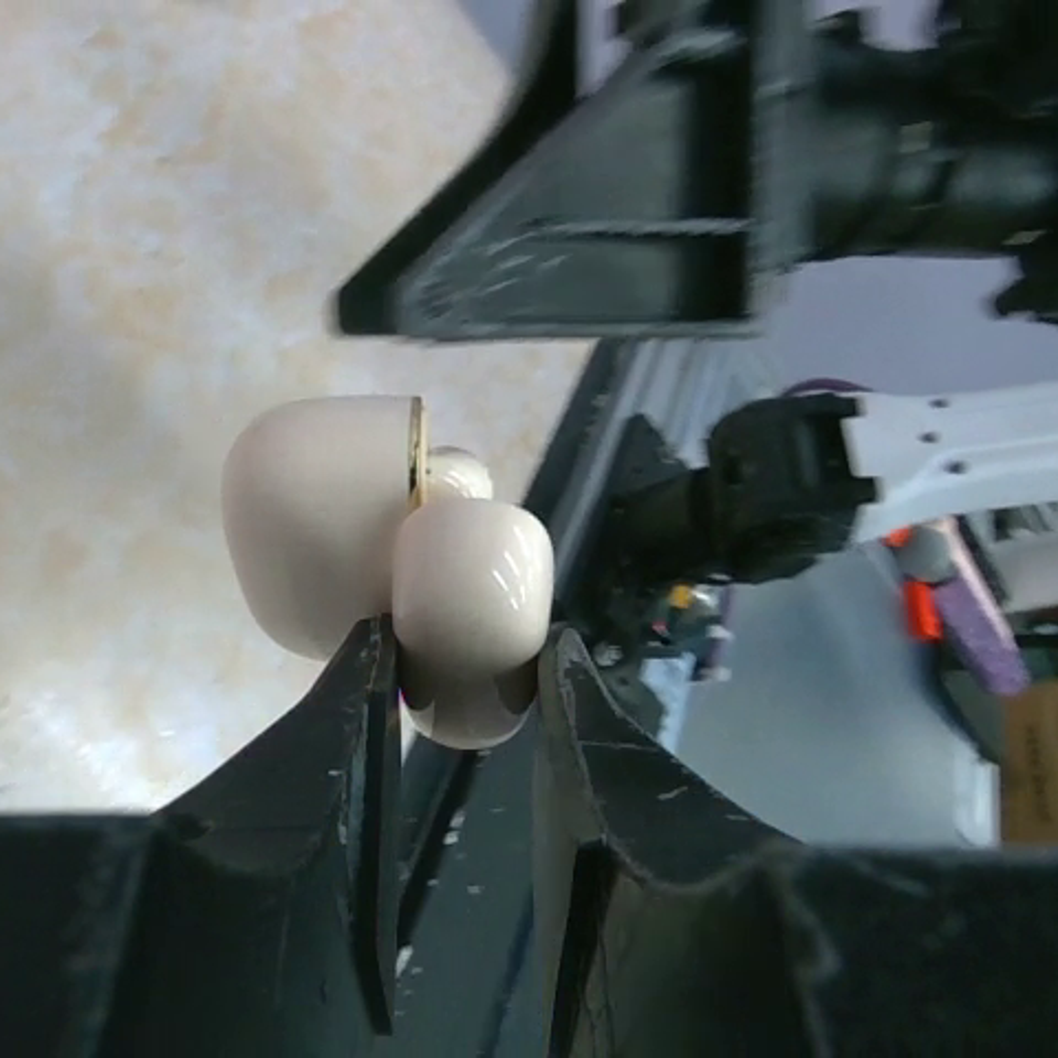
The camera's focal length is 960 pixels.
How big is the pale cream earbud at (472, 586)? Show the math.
Physical size: about 3.5 cm
Edge pixels: (472, 499), (472, 748)
Apparent size = 748 - 499 = 249 px
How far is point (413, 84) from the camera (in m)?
0.576
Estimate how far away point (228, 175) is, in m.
0.448
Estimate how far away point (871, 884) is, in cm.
3.4
